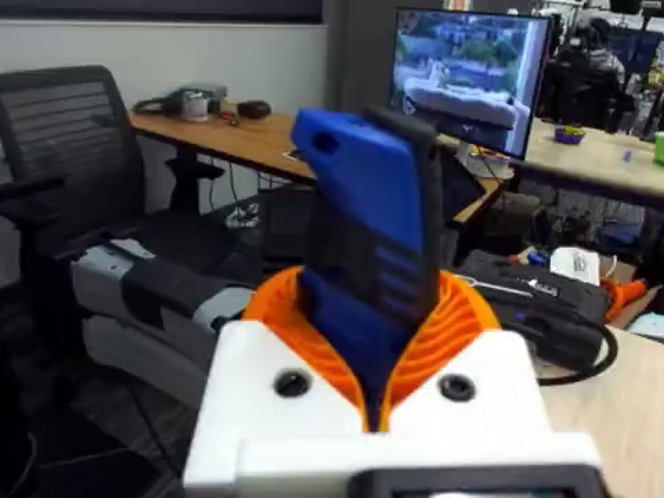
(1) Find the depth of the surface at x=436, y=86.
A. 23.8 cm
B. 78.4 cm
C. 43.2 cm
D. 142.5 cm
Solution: D
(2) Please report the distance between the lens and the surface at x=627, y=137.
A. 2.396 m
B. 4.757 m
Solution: A
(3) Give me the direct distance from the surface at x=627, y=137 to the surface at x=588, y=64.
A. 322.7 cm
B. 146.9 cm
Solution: B
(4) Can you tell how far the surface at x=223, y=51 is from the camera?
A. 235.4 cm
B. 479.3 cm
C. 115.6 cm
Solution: A
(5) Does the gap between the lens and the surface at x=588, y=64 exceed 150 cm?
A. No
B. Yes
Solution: B
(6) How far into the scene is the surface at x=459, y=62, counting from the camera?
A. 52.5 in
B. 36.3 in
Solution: A
